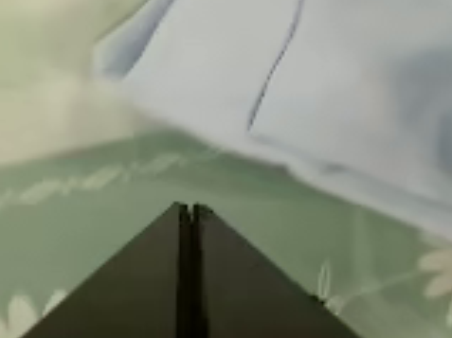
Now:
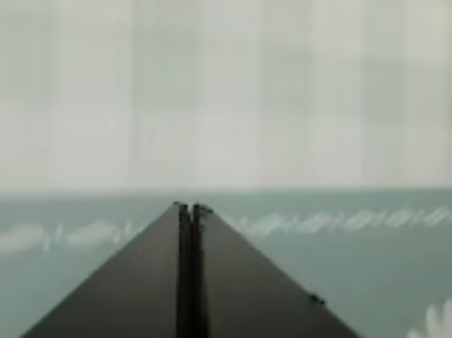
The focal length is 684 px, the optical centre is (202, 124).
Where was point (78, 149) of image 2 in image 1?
[71, 113]
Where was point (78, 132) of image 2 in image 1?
[68, 98]
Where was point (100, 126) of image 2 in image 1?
[87, 88]
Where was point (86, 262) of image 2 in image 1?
[100, 206]
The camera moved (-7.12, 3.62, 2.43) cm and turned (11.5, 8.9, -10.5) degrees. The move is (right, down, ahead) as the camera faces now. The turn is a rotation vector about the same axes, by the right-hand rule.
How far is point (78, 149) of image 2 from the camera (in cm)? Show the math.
Same point in image 1: (71, 113)
Lens distortion: small
With the camera's turn undone = (71, 113) rotated by (-11.5, -8.9, 10.5) degrees = (-54, 218)
Shift in x = -54 - 78 = -132 px
Pixels from centre = -54 - 202 = -256 px
Depth = (focal length * move right - pixels from centre * move ahead) / shift = (684 * (-7.12) - (-256) * 2.43) / (-132) = (-4870.08 - (-622.08)) / (-132) = -4248 / (-132) = 32.2 cm
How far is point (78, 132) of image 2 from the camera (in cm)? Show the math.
Same point in image 1: (68, 98)
Lens distortion: small
With the camera's turn undone = (68, 98) rotated by (-11.5, -8.9, 10.5) degrees = (-54, 202)
Shift in x = -54 - 78 = -132 px
Pixels from centre = -54 - 202 = -256 px
Depth = (focal length * move right - pixels from centre * move ahead) / shift = (684 * (-7.12) - (-256) * 2.43) / (-132) = (-4870.08 - (-622.08)) / (-132) = -4248 / (-132) = 32.2 cm
